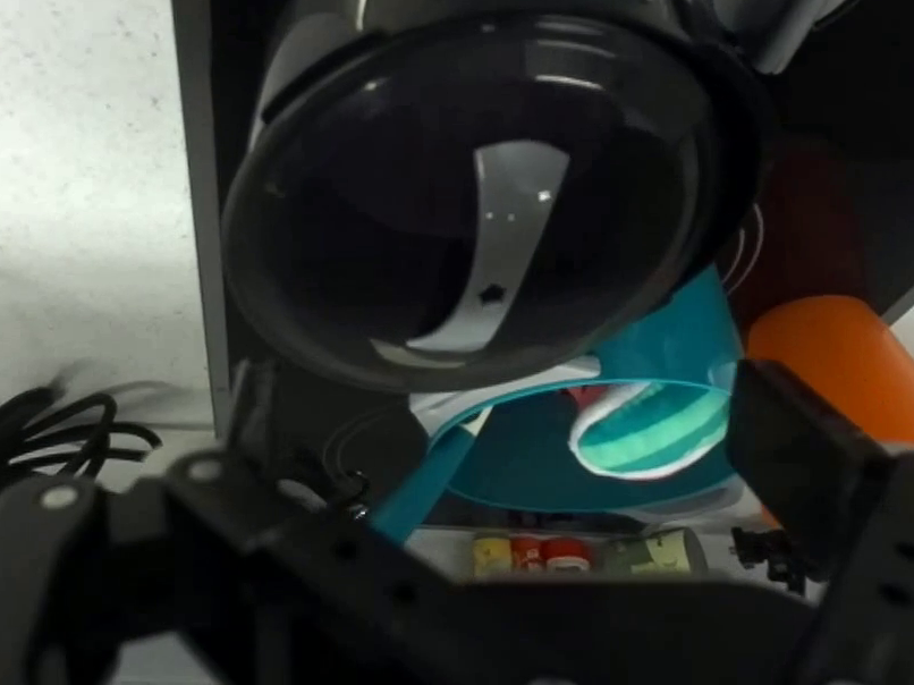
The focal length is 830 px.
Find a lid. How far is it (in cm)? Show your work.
Position in the image: (460, 217)
Opposite edges: (223, 238), (697, 173)
Size in the image = sqrt((697 - 223)**2 + (238 - 173)**2) = 478 px
True size ~ 9.7 cm
Depth = focal length * true size / size in the image = 830 * 9.7 / 478 = 16.8 cm
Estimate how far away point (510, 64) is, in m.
0.144
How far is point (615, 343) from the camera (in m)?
0.245
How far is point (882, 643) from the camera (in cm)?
7.6
